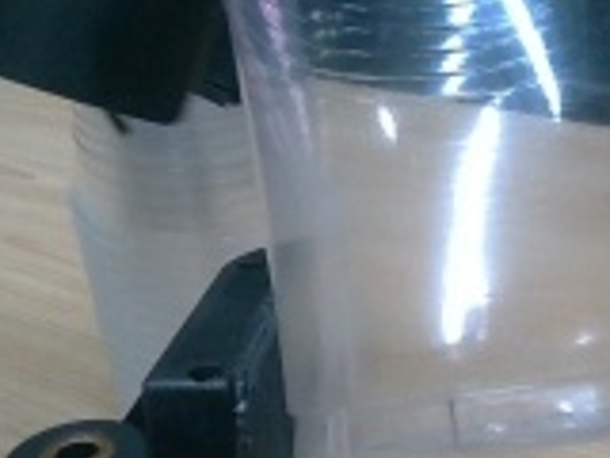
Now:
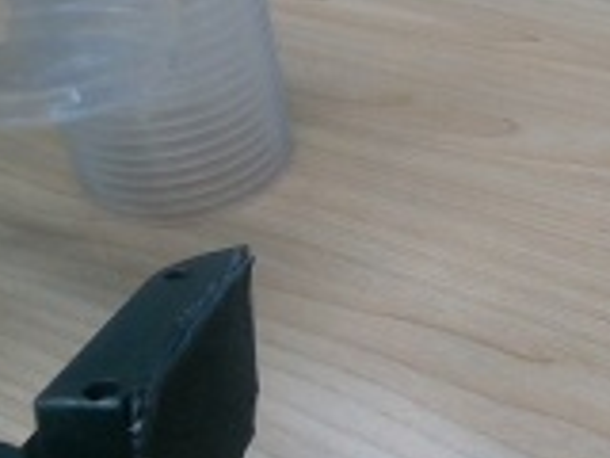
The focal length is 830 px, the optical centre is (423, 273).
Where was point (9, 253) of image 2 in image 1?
out of view
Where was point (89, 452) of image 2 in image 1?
on the gripper
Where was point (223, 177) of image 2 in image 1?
out of view
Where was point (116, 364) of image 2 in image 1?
on the gripper
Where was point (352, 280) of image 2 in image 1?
out of view
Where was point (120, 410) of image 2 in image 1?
on the gripper
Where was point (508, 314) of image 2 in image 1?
out of view
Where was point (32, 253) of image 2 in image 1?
out of view
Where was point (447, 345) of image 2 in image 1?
out of view
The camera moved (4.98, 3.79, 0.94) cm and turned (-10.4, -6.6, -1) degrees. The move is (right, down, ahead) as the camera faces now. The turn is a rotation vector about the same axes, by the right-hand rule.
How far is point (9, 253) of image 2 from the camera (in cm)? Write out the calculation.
Match in image 1: out of view, so can't triangulate
Depth by eye: about 24.5 cm
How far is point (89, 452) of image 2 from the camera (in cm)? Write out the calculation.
Match in image 1: it moves with the camera, so can't triangulate
Depth by eye: about 7.0 cm
